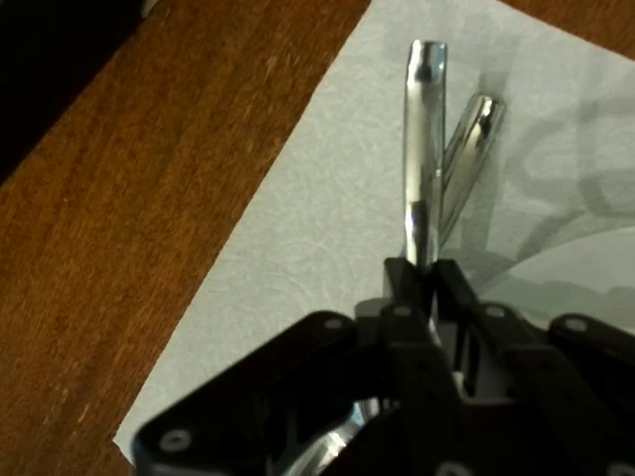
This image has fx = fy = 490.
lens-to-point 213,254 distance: 24.7 cm
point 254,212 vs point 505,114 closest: Point 505,114
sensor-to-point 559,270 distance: 17.1 cm
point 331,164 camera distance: 22.8 cm
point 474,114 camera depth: 20.5 cm
